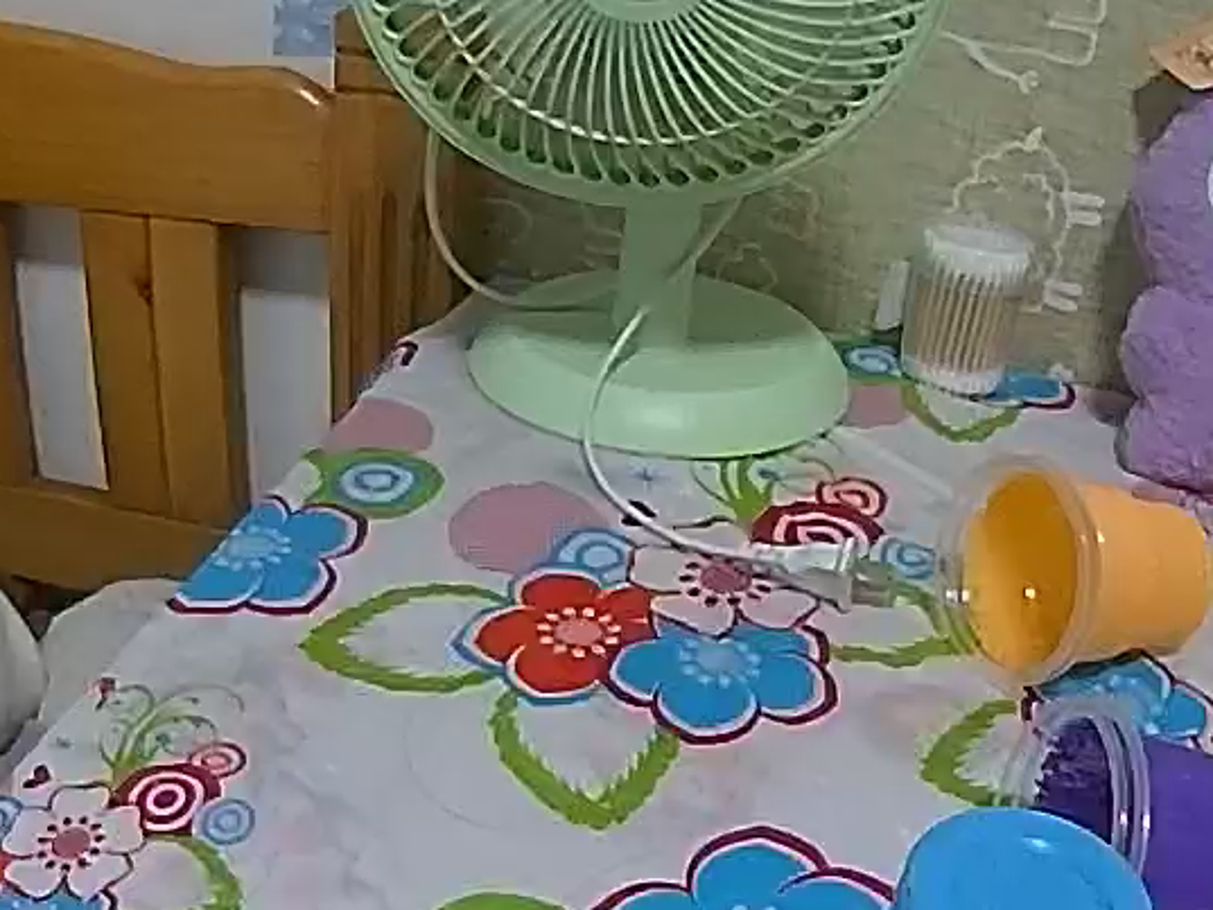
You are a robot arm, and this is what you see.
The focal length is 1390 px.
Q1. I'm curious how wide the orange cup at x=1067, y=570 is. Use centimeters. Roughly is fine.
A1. 9

